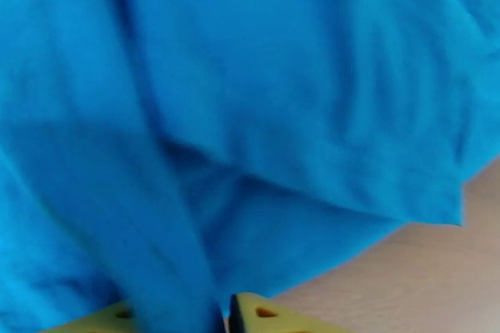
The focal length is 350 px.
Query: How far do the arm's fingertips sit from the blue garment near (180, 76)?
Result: The gap from the gripper tips to the blue garment near (180, 76) is around 6.2 centimetres.
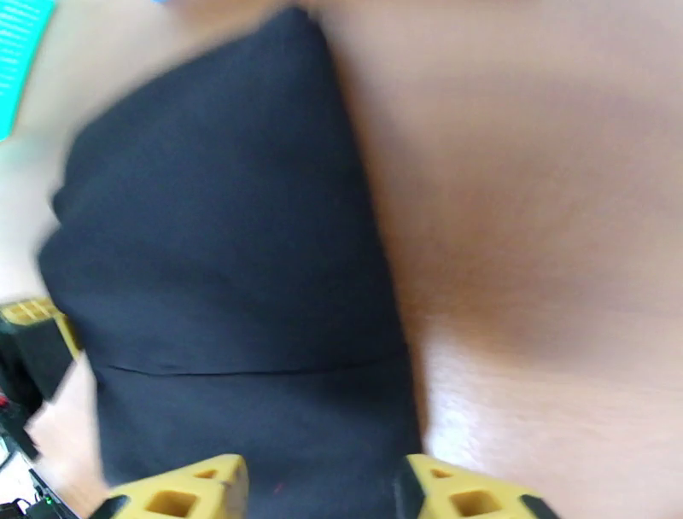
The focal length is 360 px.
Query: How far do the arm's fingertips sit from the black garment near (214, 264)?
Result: The gap from the gripper tips to the black garment near (214, 264) is around 8.6 centimetres.
